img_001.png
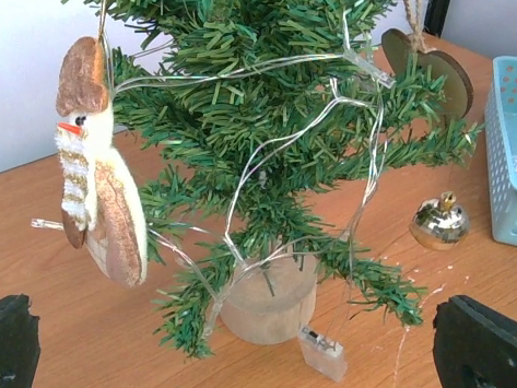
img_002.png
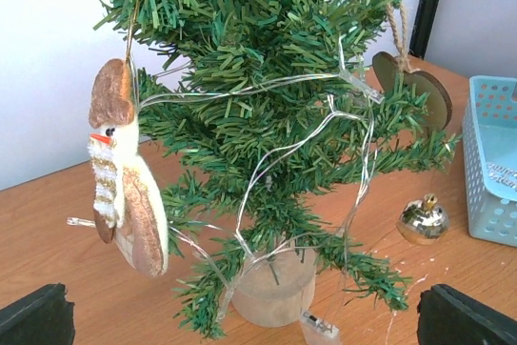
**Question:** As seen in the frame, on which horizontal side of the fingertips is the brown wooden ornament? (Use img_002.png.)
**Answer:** Right.

